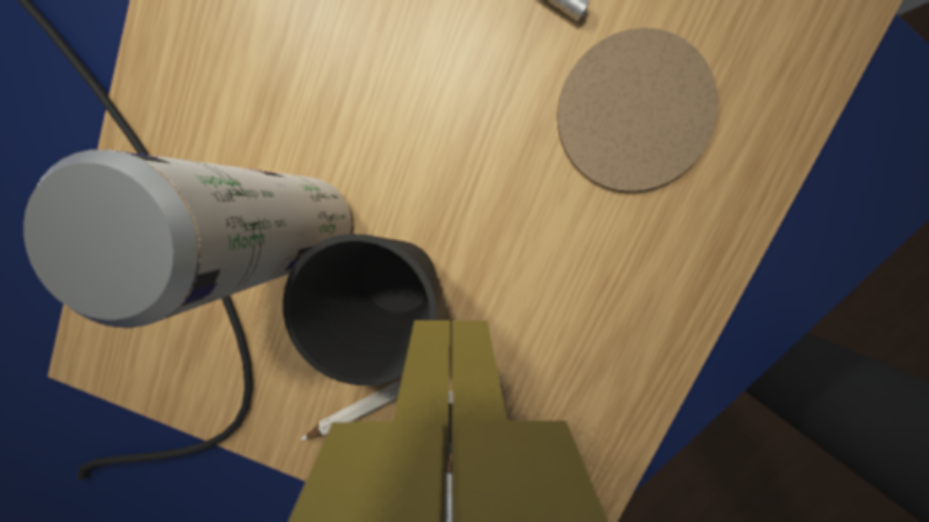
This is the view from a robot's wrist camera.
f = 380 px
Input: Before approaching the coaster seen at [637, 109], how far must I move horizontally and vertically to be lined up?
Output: right: 10.6 centimeters; up: 7.8 centimeters
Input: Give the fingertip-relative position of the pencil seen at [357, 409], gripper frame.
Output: left: 6.2 centimeters; down: 10.7 centimeters; forward: 10.1 centimeters
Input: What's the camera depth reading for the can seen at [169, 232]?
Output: 10.7 centimeters
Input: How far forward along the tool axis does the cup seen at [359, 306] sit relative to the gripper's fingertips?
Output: 10.0 centimeters
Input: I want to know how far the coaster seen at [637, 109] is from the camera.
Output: 21.5 centimeters
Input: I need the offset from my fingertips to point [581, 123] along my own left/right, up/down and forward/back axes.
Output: right: 7.5 centimeters; up: 7.0 centimeters; forward: 11.8 centimeters
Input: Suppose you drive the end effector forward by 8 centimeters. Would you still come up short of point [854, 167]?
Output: yes
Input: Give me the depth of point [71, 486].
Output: 28.6 centimeters
